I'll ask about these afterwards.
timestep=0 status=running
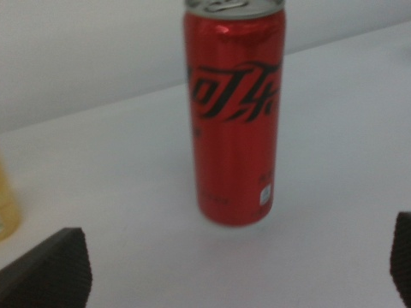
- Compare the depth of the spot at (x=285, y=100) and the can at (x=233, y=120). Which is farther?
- The spot at (x=285, y=100)
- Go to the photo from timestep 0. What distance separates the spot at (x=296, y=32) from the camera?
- 55.7 cm
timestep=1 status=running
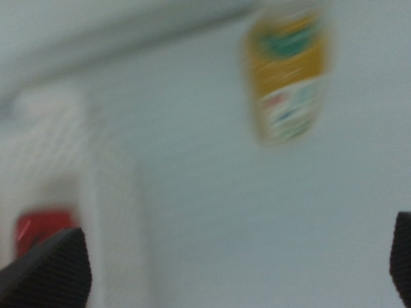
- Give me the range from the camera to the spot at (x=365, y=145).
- 40.0 cm
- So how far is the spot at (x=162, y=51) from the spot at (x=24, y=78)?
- 19.7 cm
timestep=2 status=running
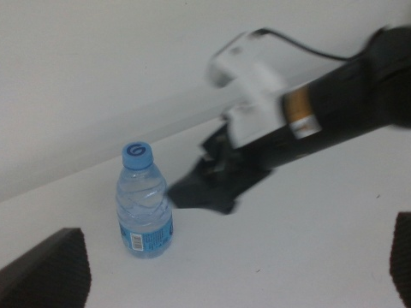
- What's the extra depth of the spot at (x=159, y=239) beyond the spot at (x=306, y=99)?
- 19.6 cm
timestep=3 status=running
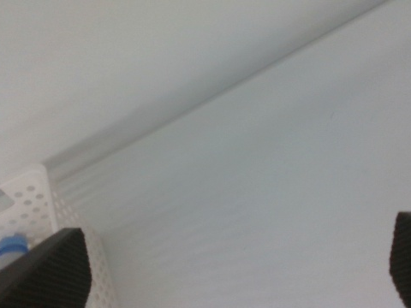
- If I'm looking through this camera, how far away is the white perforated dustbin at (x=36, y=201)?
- 47.2 cm
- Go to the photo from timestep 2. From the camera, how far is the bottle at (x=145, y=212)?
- 45.1 cm
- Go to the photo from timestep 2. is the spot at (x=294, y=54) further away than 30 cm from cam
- Yes
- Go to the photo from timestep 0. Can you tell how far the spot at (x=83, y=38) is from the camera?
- 43.8 cm
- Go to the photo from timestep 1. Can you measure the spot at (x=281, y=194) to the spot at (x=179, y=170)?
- 11.9 cm
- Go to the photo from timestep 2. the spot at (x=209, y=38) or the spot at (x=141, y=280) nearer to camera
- The spot at (x=141, y=280)
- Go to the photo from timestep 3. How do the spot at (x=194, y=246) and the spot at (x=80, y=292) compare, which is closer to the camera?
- The spot at (x=80, y=292)
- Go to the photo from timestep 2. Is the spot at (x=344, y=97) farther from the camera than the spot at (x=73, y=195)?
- No
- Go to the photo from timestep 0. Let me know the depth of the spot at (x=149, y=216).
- 29.7 cm
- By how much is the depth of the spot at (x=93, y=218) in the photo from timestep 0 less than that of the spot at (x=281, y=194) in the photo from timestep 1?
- 10.5 cm
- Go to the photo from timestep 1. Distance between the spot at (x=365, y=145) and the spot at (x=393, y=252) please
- 30.8 cm
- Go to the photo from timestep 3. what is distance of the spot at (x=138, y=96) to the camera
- 62.7 cm
